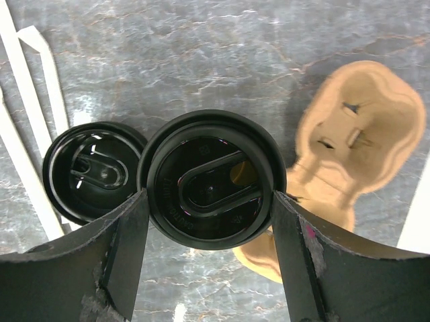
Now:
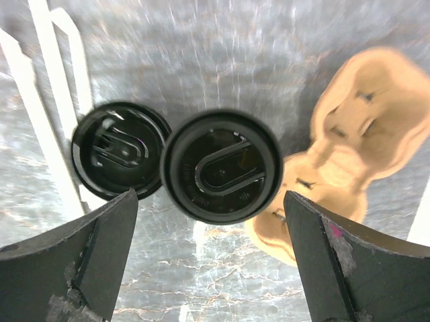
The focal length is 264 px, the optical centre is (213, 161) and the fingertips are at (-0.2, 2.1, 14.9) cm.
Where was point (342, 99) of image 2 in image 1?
[329, 111]
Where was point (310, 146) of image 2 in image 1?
[296, 162]
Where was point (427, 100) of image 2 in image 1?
[414, 111]
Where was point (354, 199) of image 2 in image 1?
[343, 214]
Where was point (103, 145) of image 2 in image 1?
[82, 168]
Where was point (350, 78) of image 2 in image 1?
[336, 89]
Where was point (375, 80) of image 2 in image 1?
[362, 91]
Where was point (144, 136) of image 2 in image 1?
[124, 157]
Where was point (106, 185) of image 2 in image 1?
[84, 210]
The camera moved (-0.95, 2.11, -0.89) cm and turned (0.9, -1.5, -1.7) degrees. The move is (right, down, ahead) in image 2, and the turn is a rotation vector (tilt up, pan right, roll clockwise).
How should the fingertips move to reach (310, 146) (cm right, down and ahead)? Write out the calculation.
In image 1: (296, 162)
Lens distortion: small
With the camera's turn undone = (296, 162) rotated by (-0.9, 1.5, 1.7) degrees = (304, 169)
Shift in y = 169 - 146 = 23 px
Pixels from centre = 169 - 161 = 8 px
Depth = (focal length * move down - pixels from centre * move ahead) / shift = (264 * 2.11 - 8 * (-0.89)) / 23 = (557.04 - (-7.12)) / 23 = 564.16 / 23 = 24.5 cm
Right of the camera = (x - centre x) * depth / focal length = (310 - 213) * 24.5 / 264 = 9.0 cm
Down from the camera = (y - centre y) * depth / focal length = (146 - 161) * 24.5 / 264 = -1.4 cm
Offset = (right, down, depth) - fingertips = (9.0, -1.4, 24.5) - (-0.2, 2.1, 14.9) = (9.2, -3.5, 9.6) cm
If I closed now, would that point be between the fingertips? no
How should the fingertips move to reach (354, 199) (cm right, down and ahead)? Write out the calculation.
In image 1: (343, 214)
Lens distortion: small
With the camera's turn undone = (343, 214) rotated by (-0.9, 1.5, 1.7) degrees = (350, 223)
Shift in y = 223 - 199 = 24 px
Pixels from centre = 223 - 161 = 62 px
Depth = (focal length * move down - pixels from centre * move ahead) / shift = (264 * 2.11 - 62 * (-0.89)) / 24 = (557.04 - (-55.18)) / 24 = 612.22 / 24 = 25.5 cm
Right of the camera ≈ 13.8 cm
Down from the camera ≈ 3.7 cm
Offset = (right, down, depth) - fingertips = (13.8, 3.7, 25.5) - (-0.2, 2.1, 14.9) = (14.0, 1.6, 10.6) cm
If I closed now, would that point be between the fingertips? no
